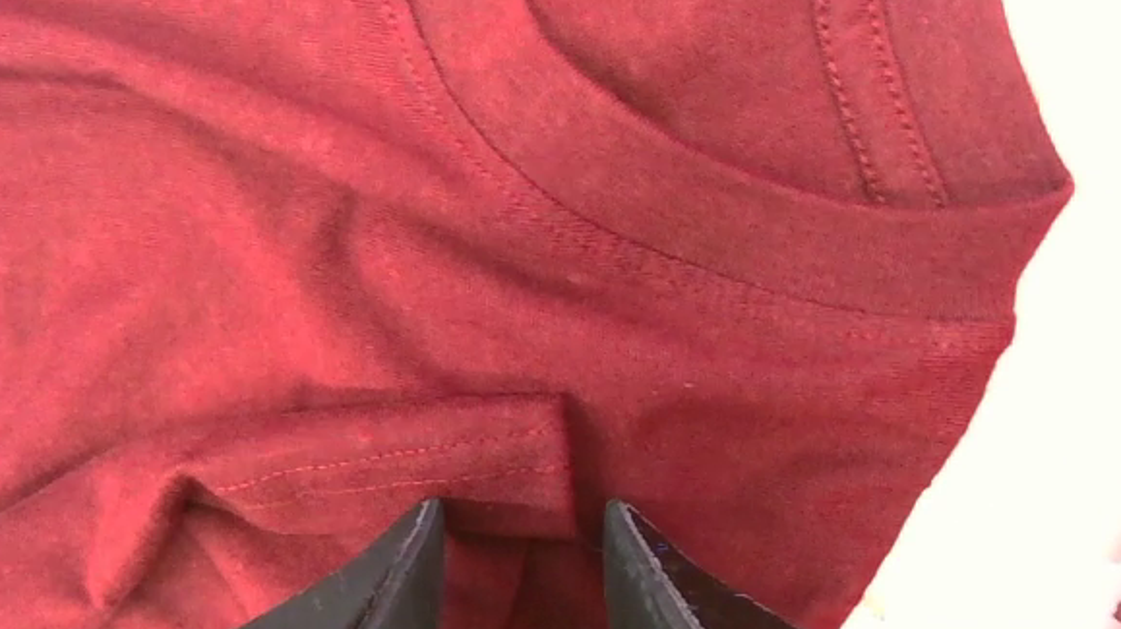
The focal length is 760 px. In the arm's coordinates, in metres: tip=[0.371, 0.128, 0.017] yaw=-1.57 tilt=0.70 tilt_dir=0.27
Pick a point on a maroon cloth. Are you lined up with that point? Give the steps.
Maroon cloth: at (287, 244)
Going straight down, the gripper lands at: (521, 521)
Offset right in the image ≈ -0.046 m
Offset up in the image ≈ 0.053 m
Image right, in the arm's axes = (cos(yaw), sin(yaw)) = (cos(-1.57), sin(-1.57)) = (0.001, -1.000)
Image up, in the arm's axes = (-sin(yaw), cos(yaw)) = (1.000, 0.001)
Move = offset right × image right + offset up × image up = -0.046 × (0.001, -1.000) + 0.053 × (1.000, 0.001) = (0.053, 0.046) m
New position = tip + move = (0.371, 0.128) + (0.053, 0.046) = (0.424, 0.174) m
Length of the move = √(0.053² + 0.046²) = 0.070 m
Lined up (within 0.02 m)? 0.070 ≥ 0.02, so no
